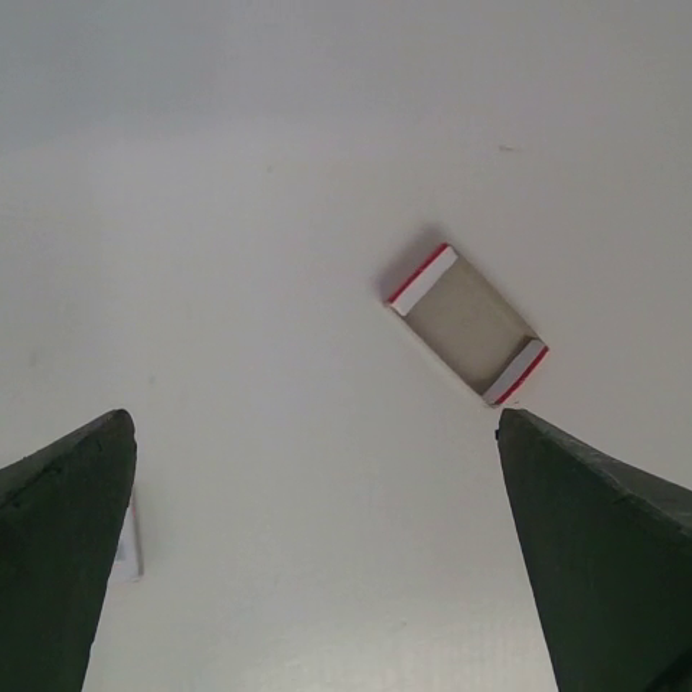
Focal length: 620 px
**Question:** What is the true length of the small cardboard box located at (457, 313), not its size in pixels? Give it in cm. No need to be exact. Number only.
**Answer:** 7

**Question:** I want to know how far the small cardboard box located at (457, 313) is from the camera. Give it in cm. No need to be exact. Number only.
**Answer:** 27

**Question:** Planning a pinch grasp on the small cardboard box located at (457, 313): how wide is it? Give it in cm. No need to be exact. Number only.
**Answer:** 4

